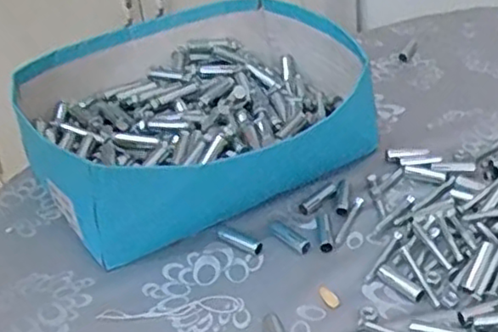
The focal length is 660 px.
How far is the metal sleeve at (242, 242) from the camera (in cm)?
54.0
